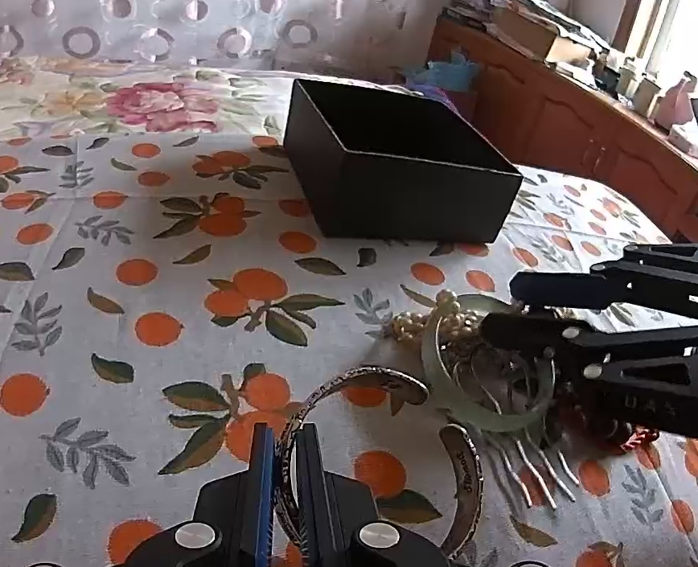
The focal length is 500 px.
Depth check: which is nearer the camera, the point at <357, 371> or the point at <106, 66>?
The point at <357, 371> is closest.
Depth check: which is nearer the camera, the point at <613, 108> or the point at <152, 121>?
The point at <152, 121> is closest.
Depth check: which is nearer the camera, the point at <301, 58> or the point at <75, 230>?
The point at <75, 230> is closest.
